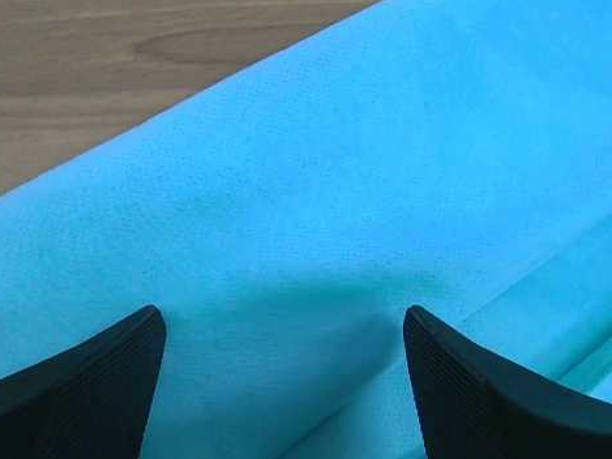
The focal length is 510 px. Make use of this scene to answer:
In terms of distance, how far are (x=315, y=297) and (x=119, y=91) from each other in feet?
0.293

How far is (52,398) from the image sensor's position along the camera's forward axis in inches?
3.31

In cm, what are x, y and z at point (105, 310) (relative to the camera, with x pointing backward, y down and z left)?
(-14.4, 2.3, 5.7)

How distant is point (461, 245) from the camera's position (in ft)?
0.549

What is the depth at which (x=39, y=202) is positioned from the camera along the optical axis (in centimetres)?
14.6

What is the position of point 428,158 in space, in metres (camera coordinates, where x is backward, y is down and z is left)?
(-0.173, -0.024, -0.041)

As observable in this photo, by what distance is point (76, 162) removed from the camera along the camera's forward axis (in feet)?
0.495

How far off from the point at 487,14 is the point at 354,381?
137 mm

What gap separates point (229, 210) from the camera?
0.155m

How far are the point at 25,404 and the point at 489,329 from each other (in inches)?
5.43

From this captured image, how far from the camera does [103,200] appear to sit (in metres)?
0.149

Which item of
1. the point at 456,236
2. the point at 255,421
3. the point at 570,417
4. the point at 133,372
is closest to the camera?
the point at 570,417

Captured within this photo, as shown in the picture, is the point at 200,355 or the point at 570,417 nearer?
the point at 570,417

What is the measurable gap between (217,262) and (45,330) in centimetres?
5.1

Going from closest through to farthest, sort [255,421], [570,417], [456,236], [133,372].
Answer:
[570,417] < [133,372] < [255,421] < [456,236]

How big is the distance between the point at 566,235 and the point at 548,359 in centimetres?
4.3

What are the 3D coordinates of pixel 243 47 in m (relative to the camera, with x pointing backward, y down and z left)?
(-0.173, -0.061, 0.021)

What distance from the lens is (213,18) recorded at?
173mm

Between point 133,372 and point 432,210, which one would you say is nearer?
point 133,372

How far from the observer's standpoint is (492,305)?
16.9 cm

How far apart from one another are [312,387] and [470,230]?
7.3 centimetres

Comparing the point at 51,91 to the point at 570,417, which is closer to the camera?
the point at 570,417

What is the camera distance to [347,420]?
0.153 meters
